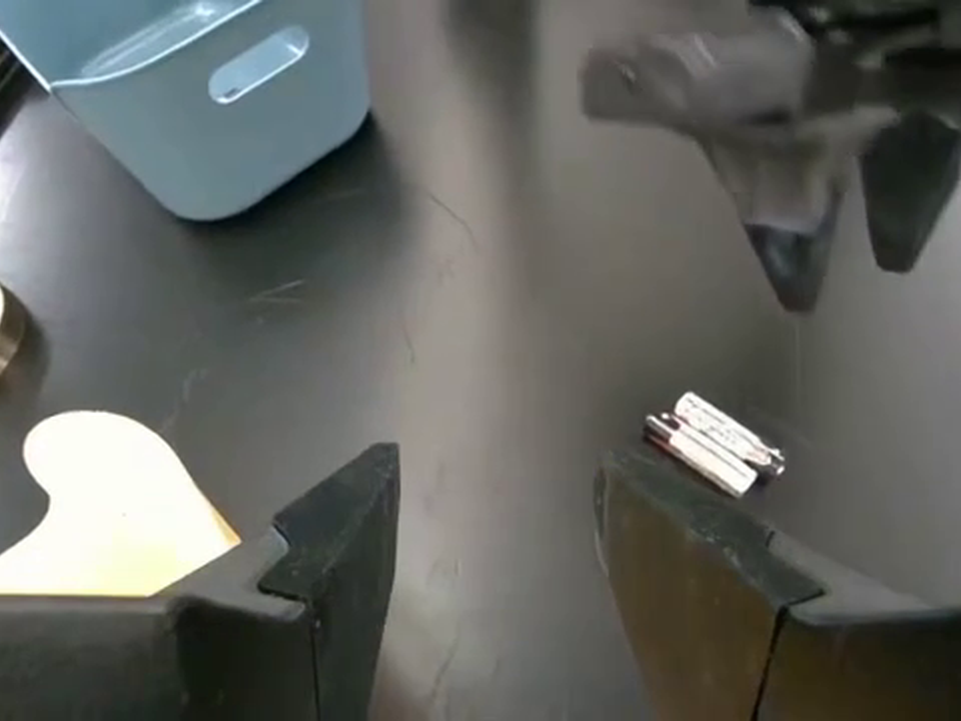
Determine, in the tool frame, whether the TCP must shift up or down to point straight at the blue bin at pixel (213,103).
up
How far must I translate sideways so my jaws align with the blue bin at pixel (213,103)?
13.6 centimetres to the left
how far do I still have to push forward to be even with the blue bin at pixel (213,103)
about 28.8 centimetres
